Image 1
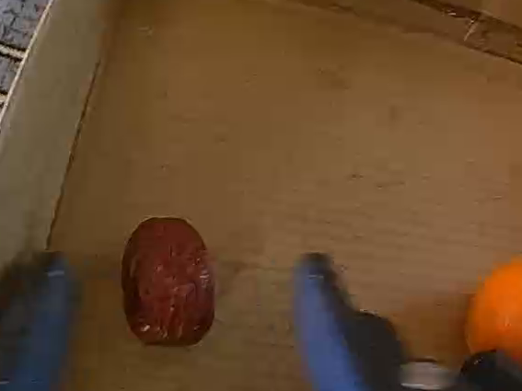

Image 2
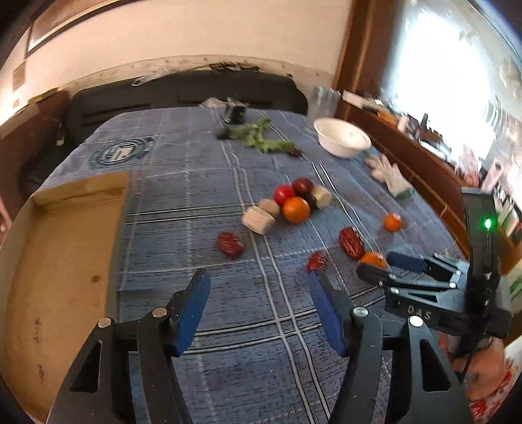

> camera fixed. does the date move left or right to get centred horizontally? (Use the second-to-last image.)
right
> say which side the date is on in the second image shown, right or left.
right
